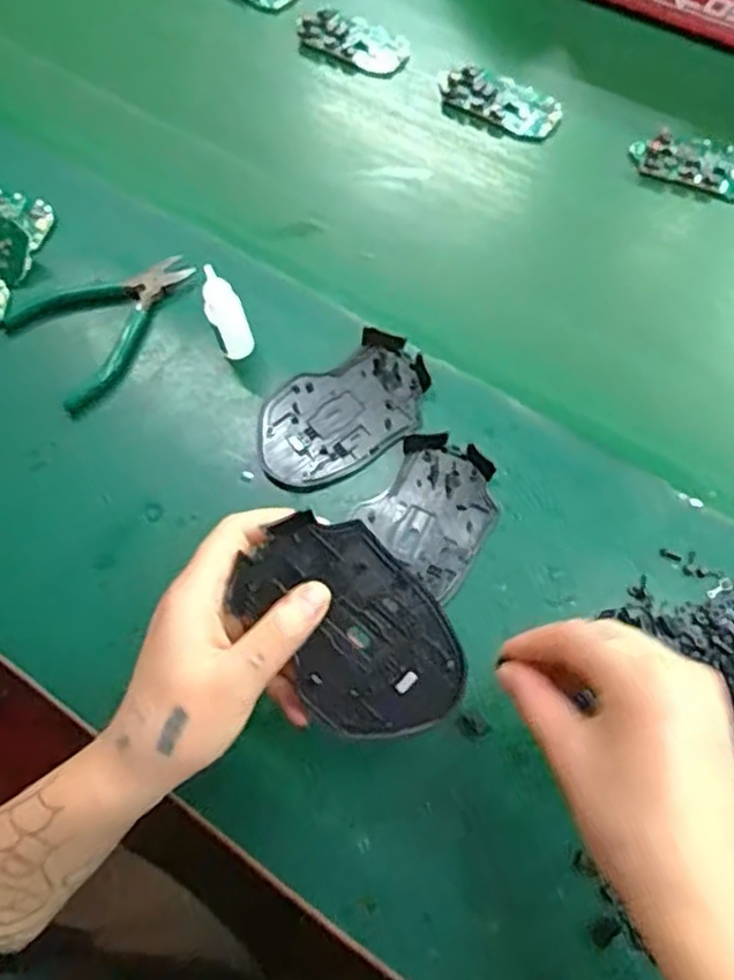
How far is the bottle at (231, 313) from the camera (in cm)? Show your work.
Opposite edges: (203, 265), (248, 358)
Actual size ≈ 6.3 cm
Size in pixels = √((248 - 203)² + (358 - 265)²) = 103 px
Focal length ≈ 760 px
Depth = focal length × actual size / size in pixels = 760 × 6.3 / 103 = 46.5 cm
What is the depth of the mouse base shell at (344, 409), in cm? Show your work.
Opposite edges: (261, 471), (423, 357)
Actual size ≈ 12.3 cm
Size in pixels = √((423 - 261)² + (471 - 357)²) = 198 px
Depth = focal length × actual size / size in pixels = 760 × 12.3 / 198 = 47.2 cm
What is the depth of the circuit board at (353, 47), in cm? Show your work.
Opposite edges: (300, 18), (406, 64)
Actual size ≈ 9.5 cm
Size in pixels = √((406 - 300)² + (64 - 18)²) = 116 px
Depth = focal length × actual size / size in pixels = 760 × 9.5 / 116 = 62.2 cm
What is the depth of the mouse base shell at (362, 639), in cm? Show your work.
Opposite edges: (268, 527), (430, 727)
Actual size ≈ 11.9 cm
Size in pixels = √((430 - 268)² + (727 - 527)²) = 257 px
Depth = focal length × actual size / size in pixels = 760 × 11.9 / 257 = 35.2 cm
